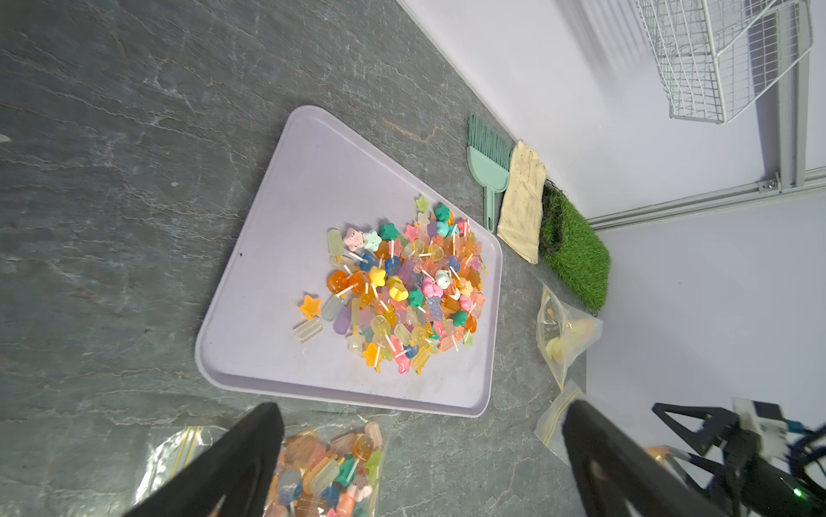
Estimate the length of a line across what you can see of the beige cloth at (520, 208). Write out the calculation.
Actual span ≈ 22.6 cm
Edges: (516, 252), (526, 146)
Span in pixels = √((526 - 516)² + (252 - 146)²) = 106 px
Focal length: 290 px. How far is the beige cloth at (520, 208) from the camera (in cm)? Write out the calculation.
Depth = focal length · actual span / span in pixels = 290 · 22.6 / 106 = 61.8 cm
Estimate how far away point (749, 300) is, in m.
0.605
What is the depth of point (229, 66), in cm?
27.2
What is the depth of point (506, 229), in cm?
54.5
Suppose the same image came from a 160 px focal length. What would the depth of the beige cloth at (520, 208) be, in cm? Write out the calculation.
Depth = focal length · actual span / span in pixels = 160 · 22.6 / 106 = 34.1 cm
